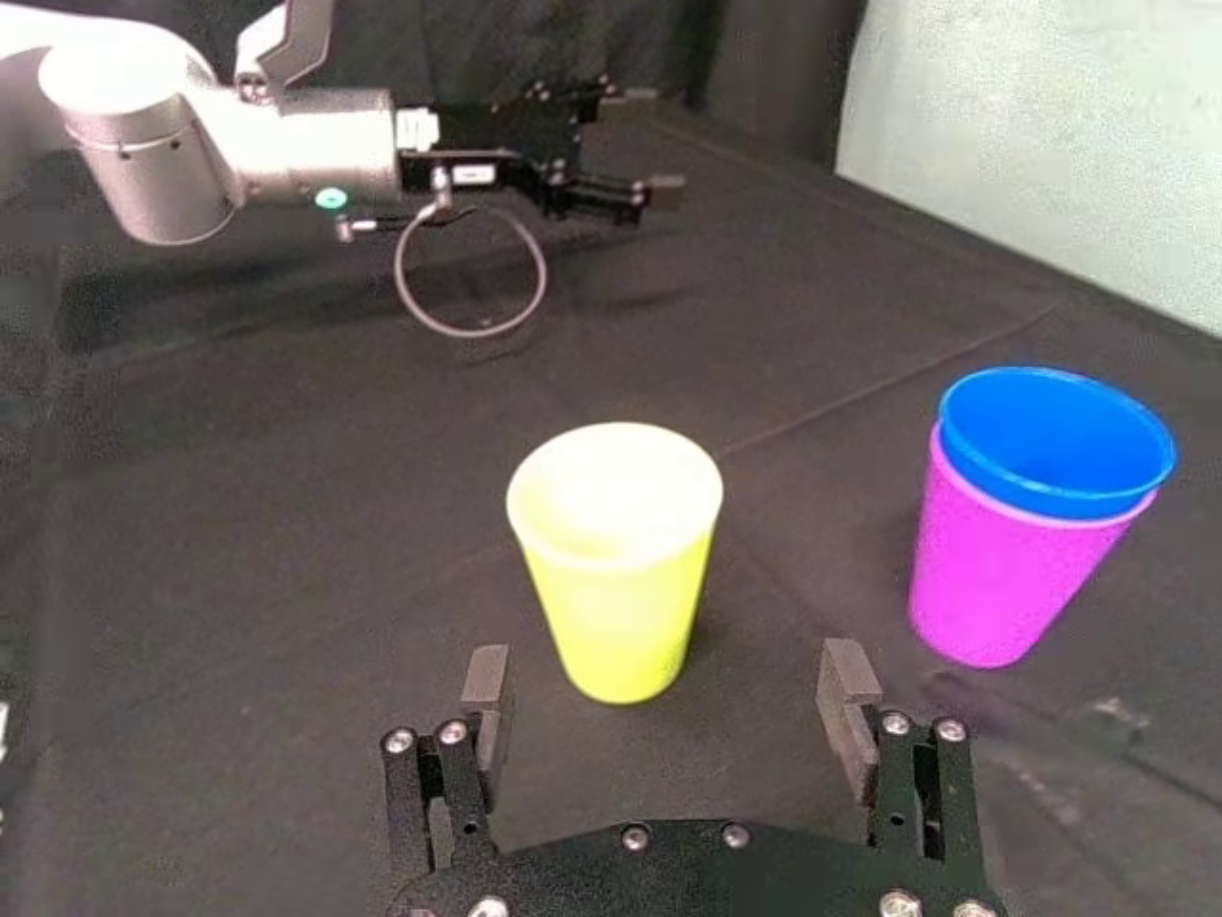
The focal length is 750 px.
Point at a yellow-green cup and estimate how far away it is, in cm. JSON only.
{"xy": [613, 505], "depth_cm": 26.1}
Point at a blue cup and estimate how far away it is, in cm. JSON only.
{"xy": [1051, 440], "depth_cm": 25.4}
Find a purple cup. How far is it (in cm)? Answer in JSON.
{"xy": [999, 572], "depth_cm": 23.1}
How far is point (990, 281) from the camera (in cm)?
48.9
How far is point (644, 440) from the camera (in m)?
0.247
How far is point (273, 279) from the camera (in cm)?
52.5
